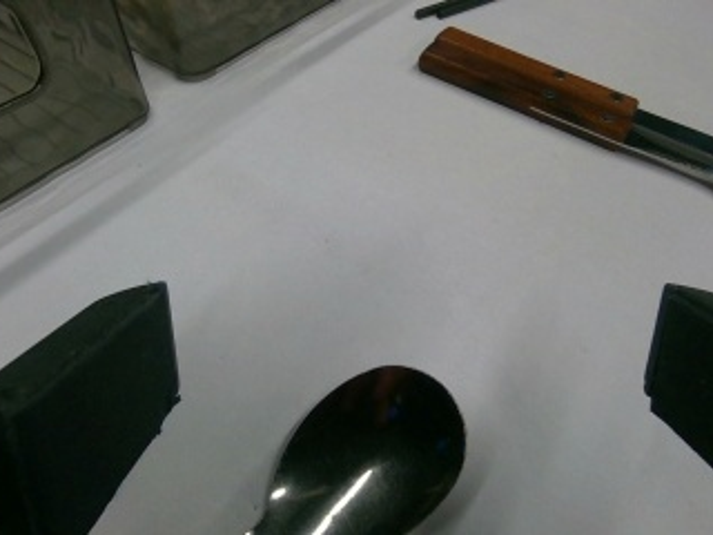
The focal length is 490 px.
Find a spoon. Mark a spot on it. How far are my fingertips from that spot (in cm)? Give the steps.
Where the fingertips would meet: pixel (409, 299), depth ~ 11.4 cm
Spoon: pixel (366, 475), depth ~ 10.9 cm
Ahead = object depth - fingertip depth = 10.9 - 11.4 = -0.5 cm
Right of the fingertips ~ -1.0 cm
Down from the fingertips ~ 4.0 cm
Total distance = sqrt(ahead**2 + right**2 + down**2) = sqrt((-0.5)**2 + (-1.0)**2 + 4.0**2) = 4.2 cm
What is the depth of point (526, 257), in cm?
16.9
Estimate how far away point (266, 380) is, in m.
0.136
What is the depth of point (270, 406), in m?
0.132
